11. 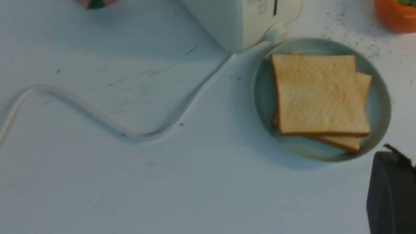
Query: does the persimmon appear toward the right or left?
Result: right
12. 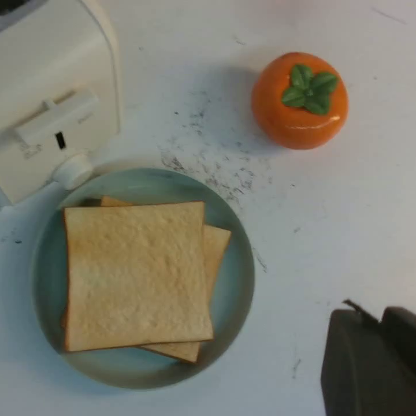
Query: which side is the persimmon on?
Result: right
